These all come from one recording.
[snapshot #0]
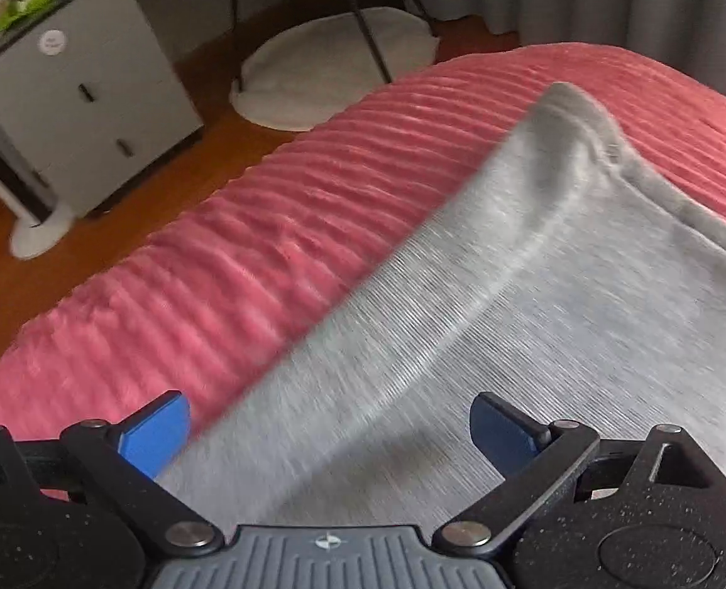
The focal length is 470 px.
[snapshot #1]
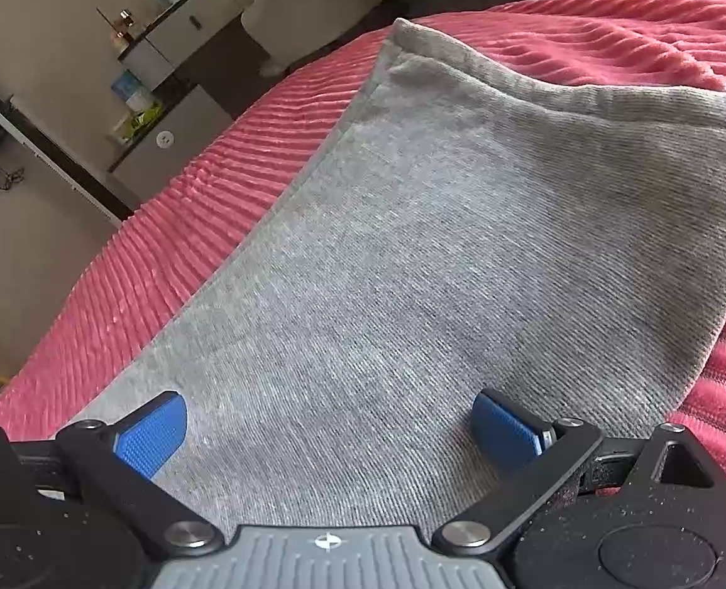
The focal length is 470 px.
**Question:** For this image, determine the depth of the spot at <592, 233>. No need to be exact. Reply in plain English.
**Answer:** In this image, the depth of the spot at <592, 233> is roughly 140 mm.

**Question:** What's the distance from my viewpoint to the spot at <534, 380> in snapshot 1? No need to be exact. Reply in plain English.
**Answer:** The spot at <534, 380> in snapshot 1 is at a depth of 131 mm.

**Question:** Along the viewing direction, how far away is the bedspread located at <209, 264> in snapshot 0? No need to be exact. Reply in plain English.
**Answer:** Measured from the camera, the bedspread located at <209, 264> in snapshot 0 is 230 mm away.

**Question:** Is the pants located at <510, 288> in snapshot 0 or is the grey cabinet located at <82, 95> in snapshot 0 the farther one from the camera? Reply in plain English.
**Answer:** In terms of distance to the camera, between the pants located at <510, 288> in snapshot 0 and the grey cabinet located at <82, 95> in snapshot 0 the larger belongs to the grey cabinet.

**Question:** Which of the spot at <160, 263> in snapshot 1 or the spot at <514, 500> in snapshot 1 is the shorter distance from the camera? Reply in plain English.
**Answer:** Comparing the spot at <160, 263> in snapshot 1 and the spot at <514, 500> in snapshot 1, the smaller distance from the camera belongs to the spot at <514, 500> in snapshot 1.

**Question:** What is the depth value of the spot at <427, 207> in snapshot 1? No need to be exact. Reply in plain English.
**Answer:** The range from the camera to the spot at <427, 207> in snapshot 1 is 199 mm.

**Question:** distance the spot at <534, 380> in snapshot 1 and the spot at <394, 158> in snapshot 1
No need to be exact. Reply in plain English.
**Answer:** The straight-line distance between the spot at <534, 380> in snapshot 1 and the spot at <394, 158> in snapshot 1 is 140 mm.

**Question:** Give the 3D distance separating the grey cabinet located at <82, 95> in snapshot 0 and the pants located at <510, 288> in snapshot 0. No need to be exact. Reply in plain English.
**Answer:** Straight-line distance, the grey cabinet located at <82, 95> in snapshot 0 to the pants located at <510, 288> in snapshot 0: 1007 mm.

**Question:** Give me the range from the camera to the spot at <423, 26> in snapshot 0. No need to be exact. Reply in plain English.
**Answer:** The distance from the camera to the spot at <423, 26> in snapshot 0 is 1143 mm.

